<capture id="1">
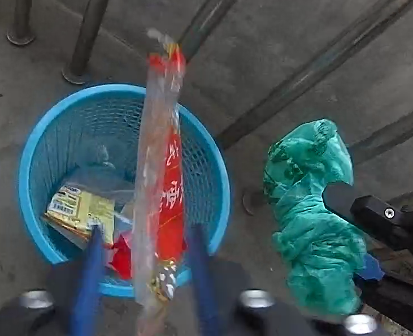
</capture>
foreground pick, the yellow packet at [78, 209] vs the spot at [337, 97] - the yellow packet at [78, 209]
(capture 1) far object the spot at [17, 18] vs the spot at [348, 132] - the spot at [348, 132]
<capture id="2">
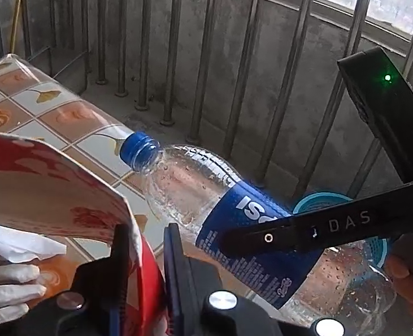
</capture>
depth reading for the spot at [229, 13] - 41.9 in
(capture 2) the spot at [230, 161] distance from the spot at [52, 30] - 45.4 in
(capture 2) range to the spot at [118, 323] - 2.9 in
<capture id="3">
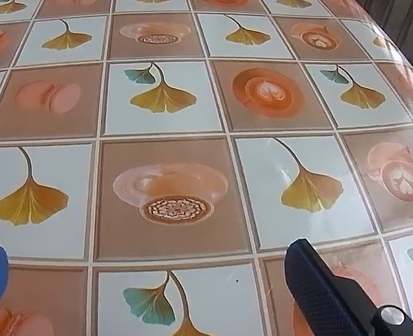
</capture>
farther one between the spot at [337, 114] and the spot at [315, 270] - the spot at [337, 114]
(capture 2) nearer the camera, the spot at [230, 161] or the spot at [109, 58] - the spot at [230, 161]
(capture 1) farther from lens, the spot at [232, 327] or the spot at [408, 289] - the spot at [408, 289]
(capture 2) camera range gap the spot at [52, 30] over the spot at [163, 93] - 9.1 in
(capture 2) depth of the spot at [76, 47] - 62.2 in
